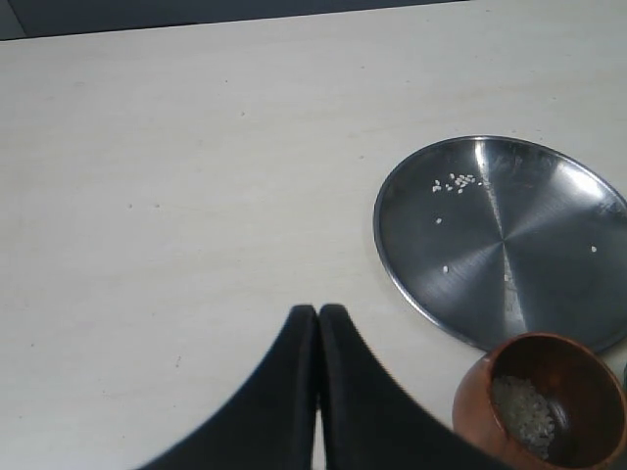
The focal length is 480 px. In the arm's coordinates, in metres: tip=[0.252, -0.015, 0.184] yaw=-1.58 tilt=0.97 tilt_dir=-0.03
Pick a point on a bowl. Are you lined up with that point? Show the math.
Bowl: pixel (582, 392)
Where the gripper would land, going straight down: (303, 462)
Error right in the picture ≈ 0.147 m
Error up in the picture ≈ 0.027 m
Picture right, in the arm's axes = (cos(yaw), sin(yaw)) = (cos(-1.58), sin(-1.58)) = (-0.009, -1.000)
Picture up, in the arm's axes = (-sin(yaw), cos(yaw)) = (1.000, -0.009)
Move = error right × picture right + error up × picture up = 0.147 × (-0.009, -1.000) + 0.027 × (1.000, -0.009) = (0.026, -0.147) m
Target = tip + move = (0.252, -0.015) + (0.026, -0.147) = (0.278, -0.162) m
Length of the move = √(0.026² + (-0.147)²) = 0.149 m
Lined up (within 0.02 m)? 0.149 ≥ 0.02, so no
